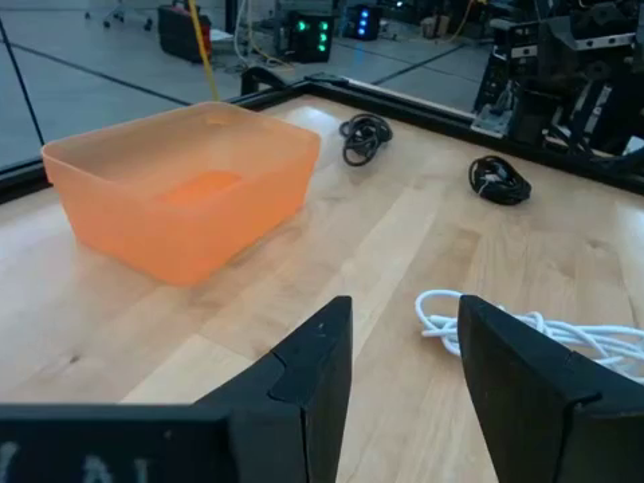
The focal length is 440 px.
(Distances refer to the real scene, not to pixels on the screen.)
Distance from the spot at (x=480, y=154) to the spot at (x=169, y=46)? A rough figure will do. About 155 in.
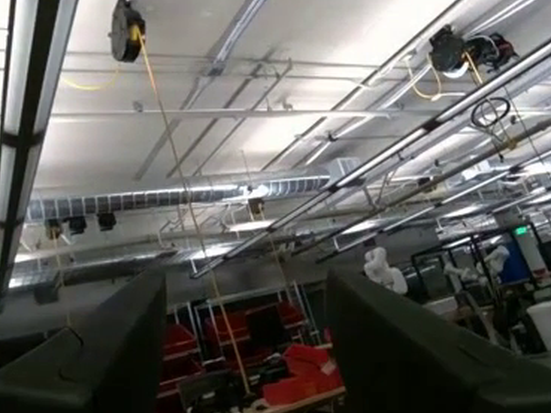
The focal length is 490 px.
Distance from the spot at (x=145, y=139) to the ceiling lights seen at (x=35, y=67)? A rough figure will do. About 79 in.
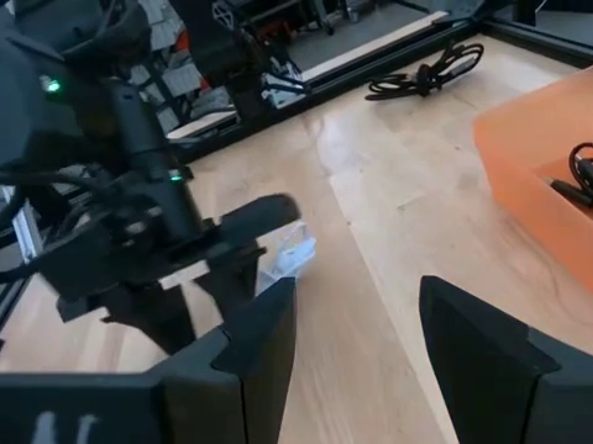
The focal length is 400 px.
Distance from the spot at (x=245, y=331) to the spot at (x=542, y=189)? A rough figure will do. About 9 in.
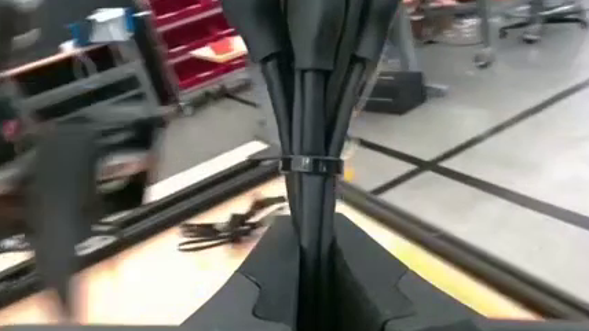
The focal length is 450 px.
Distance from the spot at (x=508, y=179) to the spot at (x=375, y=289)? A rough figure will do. About 86 in.
